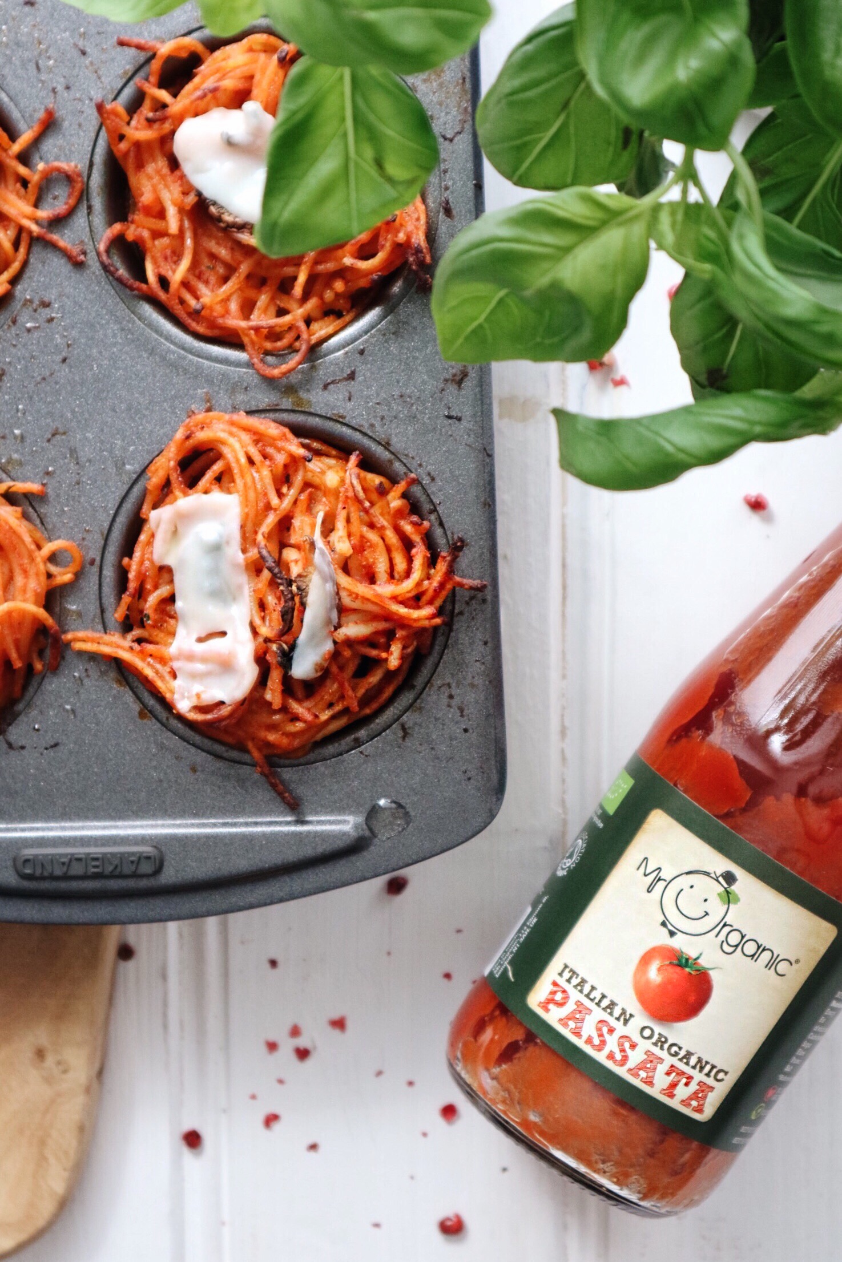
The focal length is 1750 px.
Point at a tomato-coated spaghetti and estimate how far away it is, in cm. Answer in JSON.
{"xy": [281, 578], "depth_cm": 37.8}
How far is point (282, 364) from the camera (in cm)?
38.4
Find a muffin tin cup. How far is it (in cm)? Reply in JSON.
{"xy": [132, 258], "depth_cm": 39.0}
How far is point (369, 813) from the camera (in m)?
0.381
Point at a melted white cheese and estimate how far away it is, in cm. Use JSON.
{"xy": [207, 599], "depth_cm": 38.1}
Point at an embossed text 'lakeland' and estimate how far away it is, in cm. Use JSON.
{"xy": [88, 864], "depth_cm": 37.7}
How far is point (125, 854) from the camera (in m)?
0.377
